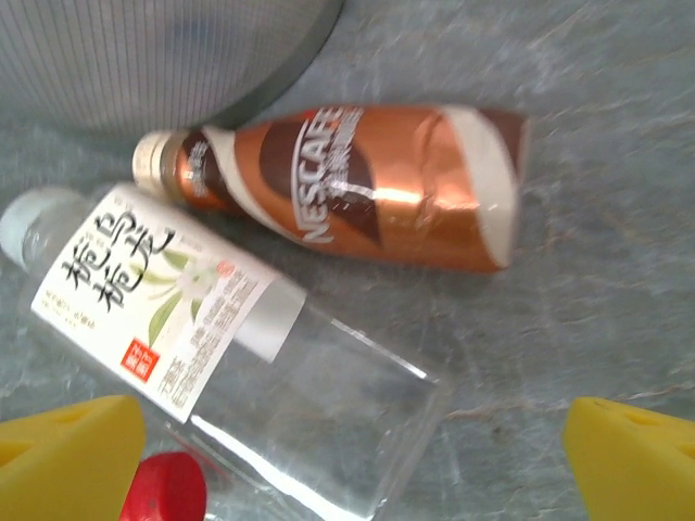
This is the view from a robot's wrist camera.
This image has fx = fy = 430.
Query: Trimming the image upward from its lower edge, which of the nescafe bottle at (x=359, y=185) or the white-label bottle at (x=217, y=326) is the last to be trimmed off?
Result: the nescafe bottle
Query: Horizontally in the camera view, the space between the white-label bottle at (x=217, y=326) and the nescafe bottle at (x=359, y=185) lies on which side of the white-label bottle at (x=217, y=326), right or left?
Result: right
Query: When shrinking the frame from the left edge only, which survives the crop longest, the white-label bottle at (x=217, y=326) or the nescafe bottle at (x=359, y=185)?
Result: the nescafe bottle
